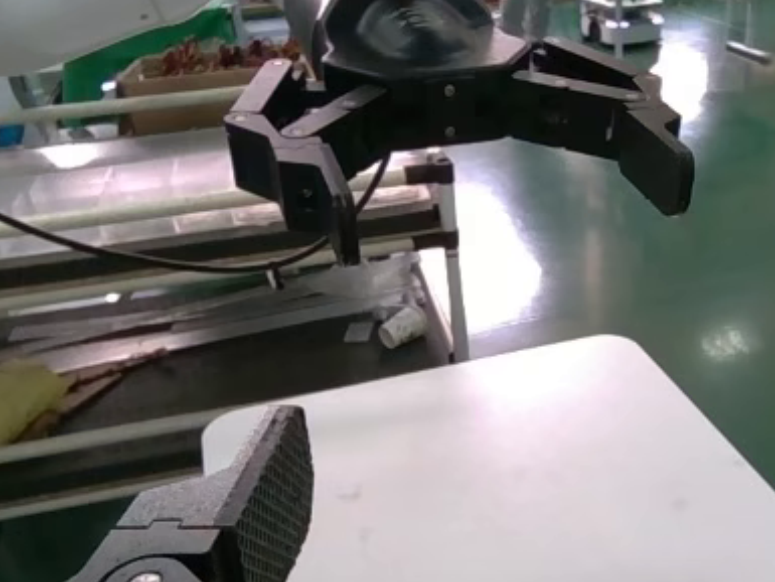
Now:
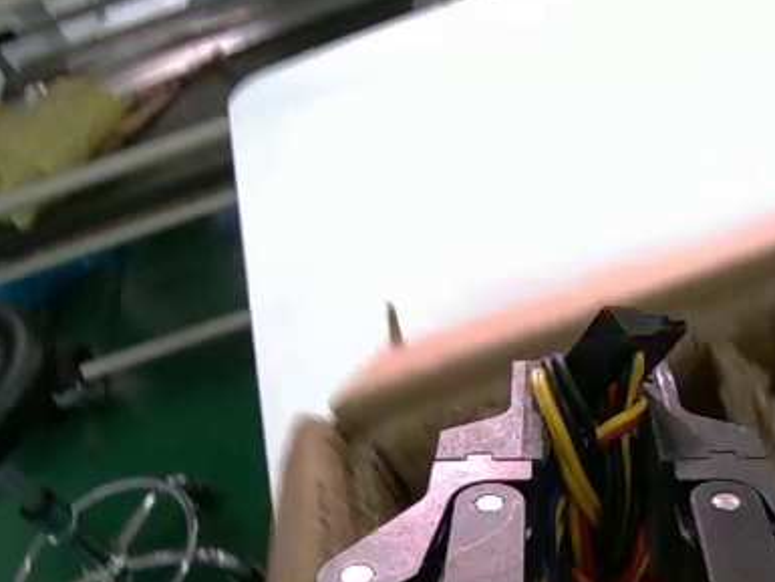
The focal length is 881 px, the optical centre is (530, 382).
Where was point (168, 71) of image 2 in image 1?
[113, 361]
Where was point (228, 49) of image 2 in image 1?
[171, 349]
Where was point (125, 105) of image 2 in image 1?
[67, 386]
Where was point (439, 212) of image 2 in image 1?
[382, 563]
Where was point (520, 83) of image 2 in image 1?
[452, 459]
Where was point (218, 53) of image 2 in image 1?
[161, 351]
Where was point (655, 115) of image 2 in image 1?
[557, 504]
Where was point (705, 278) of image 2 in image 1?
out of view
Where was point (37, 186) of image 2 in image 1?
out of view
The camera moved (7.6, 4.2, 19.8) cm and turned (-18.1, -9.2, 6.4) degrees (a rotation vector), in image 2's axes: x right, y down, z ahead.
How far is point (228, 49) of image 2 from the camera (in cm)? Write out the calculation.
Match in image 1: (171, 349)
Lens distortion: small
Without the rotation = (171, 349) rotated by (18.1, 9.2, -6.4) degrees = (296, 101)
Shift in x = 296 − 228 = 68 px
Pixels from centre = 296 − 530 = -234 px
Depth = (focal length × move right − pixels from centre × move ahead) ÷ shift = (881 × 7.6 − (-234) × 19.8) ÷ 68 = (6695.6 − (-4633.2)) ÷ 68 = 11328.8 ÷ 68 = 166.6 cm
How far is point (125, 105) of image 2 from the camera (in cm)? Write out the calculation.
Match in image 1: (67, 386)
Lens distortion: small
Without the rotation = (67, 386) rotated by (18.1, 9.2, -6.4) degrees = (209, 152)
Shift in x = 209 − 125 = 84 px
Pixels from centre = 209 − 530 = -321 px
Depth = (focal length × move right − pixels from centre × move ahead) ÷ shift = (881 × 7.6 − (-321) × 19.8) ÷ 84 = (6695.6 − (-6355.8)) ÷ 84 = 13051.4 ÷ 84 = 155.4 cm
